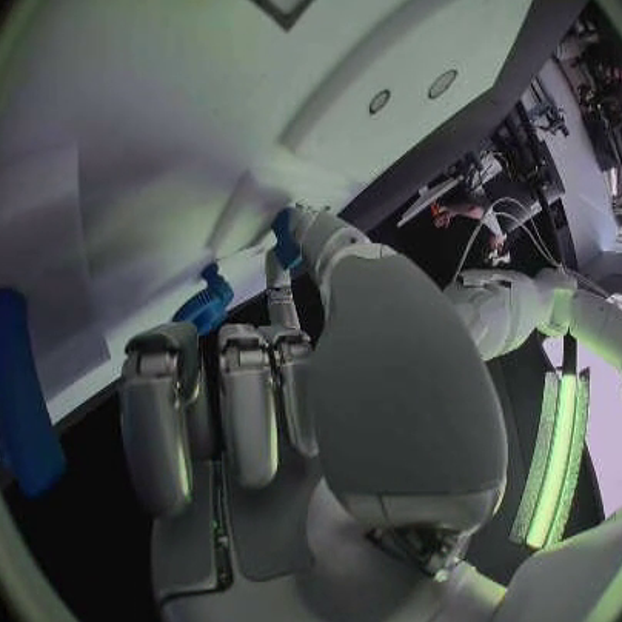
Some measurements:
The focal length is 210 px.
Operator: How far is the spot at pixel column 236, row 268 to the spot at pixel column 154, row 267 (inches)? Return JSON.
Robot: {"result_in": 3.5}
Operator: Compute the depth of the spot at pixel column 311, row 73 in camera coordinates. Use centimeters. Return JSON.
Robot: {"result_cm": 5.4}
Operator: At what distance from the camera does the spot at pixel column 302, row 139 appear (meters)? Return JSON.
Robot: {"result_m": 0.074}
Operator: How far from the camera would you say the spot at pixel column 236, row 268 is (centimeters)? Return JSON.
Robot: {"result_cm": 17.6}
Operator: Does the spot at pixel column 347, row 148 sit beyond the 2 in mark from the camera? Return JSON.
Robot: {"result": true}
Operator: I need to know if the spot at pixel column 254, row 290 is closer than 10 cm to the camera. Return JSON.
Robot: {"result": false}
